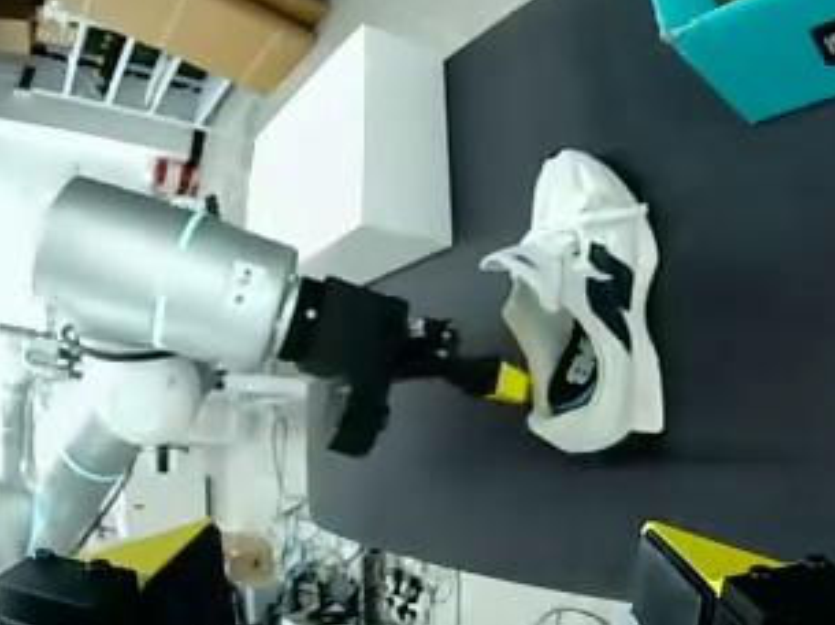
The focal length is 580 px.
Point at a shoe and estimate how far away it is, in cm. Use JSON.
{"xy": [595, 316], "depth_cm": 45.7}
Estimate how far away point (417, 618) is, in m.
1.84
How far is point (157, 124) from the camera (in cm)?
458.8
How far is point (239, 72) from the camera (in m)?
3.58
